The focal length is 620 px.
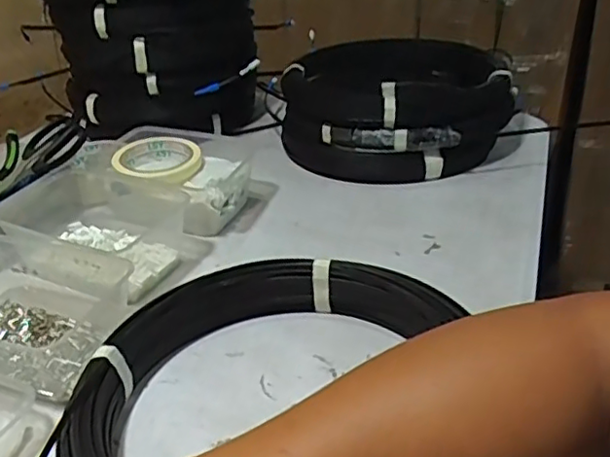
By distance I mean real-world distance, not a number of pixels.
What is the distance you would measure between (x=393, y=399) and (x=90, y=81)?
26.40 inches

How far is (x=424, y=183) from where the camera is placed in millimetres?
751

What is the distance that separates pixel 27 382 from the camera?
47.6 centimetres

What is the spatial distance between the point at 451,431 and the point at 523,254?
0.333 m

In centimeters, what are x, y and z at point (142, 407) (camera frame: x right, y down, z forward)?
(-12.3, 13.6, 46.3)

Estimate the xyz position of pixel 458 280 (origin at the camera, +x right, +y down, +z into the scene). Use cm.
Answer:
(14.2, 4.8, 58.2)

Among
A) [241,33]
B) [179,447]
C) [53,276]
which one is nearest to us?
[179,447]

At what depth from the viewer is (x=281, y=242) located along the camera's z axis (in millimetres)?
659

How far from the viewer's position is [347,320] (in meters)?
0.541

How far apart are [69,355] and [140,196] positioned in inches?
8.76

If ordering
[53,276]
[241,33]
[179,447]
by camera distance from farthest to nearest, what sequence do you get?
[241,33], [53,276], [179,447]

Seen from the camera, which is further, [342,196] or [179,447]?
[342,196]

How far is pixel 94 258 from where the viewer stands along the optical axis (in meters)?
0.545

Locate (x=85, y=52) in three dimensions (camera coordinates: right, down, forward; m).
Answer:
(-0.291, -0.233, 0.809)

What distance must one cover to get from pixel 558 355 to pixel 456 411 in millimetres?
62

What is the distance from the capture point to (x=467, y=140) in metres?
0.723

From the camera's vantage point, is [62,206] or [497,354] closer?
[497,354]

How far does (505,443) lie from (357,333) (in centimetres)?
23.1

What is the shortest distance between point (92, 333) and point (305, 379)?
194mm

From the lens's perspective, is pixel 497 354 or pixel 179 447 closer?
pixel 497 354

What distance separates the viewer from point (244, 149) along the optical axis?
81.7 centimetres

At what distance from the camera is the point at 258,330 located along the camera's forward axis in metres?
0.540

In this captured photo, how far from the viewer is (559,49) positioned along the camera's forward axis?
1.397 metres
